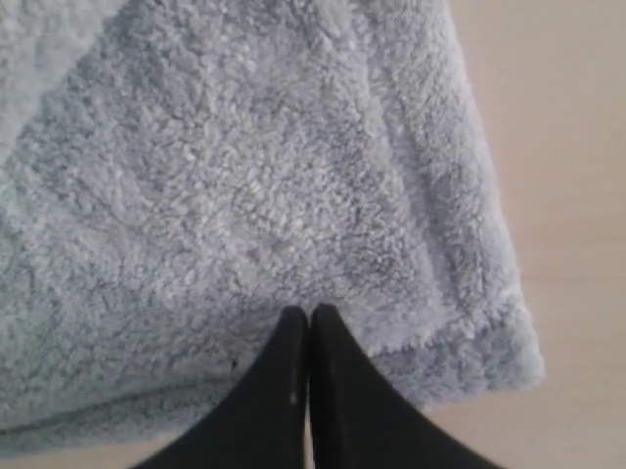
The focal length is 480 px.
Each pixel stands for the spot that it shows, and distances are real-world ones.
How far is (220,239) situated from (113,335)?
0.038 metres

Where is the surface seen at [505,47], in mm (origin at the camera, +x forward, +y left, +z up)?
(110, -44, 38)

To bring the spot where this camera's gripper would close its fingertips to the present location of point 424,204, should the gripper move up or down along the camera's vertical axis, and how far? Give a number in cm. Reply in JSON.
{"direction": "up", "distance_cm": 3.4}

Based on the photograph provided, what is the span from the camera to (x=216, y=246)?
0.122m

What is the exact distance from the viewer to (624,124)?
112 mm

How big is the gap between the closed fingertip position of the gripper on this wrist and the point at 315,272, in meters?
0.018

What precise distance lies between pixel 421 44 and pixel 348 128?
2.5 centimetres

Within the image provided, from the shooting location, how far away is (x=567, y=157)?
11.4cm

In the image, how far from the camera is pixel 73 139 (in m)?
0.119

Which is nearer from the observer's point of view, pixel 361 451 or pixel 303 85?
pixel 361 451

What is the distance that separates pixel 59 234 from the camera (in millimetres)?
122

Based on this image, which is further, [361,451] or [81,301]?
[81,301]

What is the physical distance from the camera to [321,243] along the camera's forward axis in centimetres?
12.2

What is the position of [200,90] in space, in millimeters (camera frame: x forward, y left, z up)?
(115, 26, 30)

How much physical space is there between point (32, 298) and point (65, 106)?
5.0 cm

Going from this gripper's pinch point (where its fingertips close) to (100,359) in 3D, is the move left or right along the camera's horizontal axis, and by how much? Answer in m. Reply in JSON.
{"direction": "left", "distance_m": 0.054}

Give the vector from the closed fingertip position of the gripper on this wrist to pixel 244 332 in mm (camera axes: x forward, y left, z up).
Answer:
(5, 17, 1)

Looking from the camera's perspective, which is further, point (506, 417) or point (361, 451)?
point (506, 417)

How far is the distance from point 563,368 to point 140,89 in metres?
0.129

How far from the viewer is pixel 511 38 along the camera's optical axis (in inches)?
4.33

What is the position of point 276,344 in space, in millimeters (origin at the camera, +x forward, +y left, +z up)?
(96, 7, -26)

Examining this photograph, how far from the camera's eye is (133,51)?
0.373 ft

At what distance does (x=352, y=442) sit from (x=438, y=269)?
0.066 metres

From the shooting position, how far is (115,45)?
11.4cm

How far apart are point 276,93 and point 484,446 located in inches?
4.35
